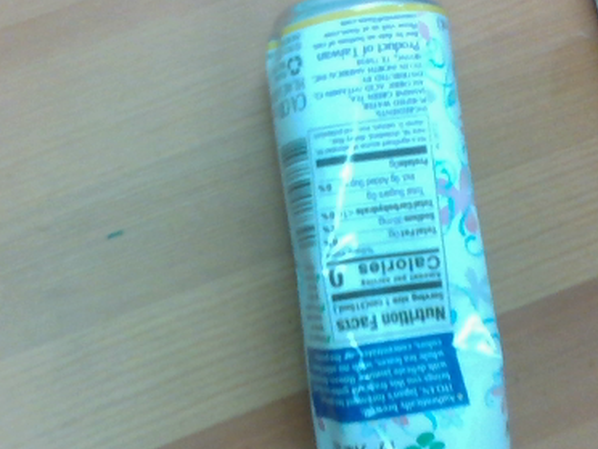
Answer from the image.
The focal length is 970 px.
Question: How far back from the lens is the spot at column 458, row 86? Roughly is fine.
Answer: 321 millimeters

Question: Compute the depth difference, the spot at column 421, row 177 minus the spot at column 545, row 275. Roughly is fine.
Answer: -53 millimeters

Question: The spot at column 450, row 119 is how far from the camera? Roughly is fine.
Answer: 271 millimeters

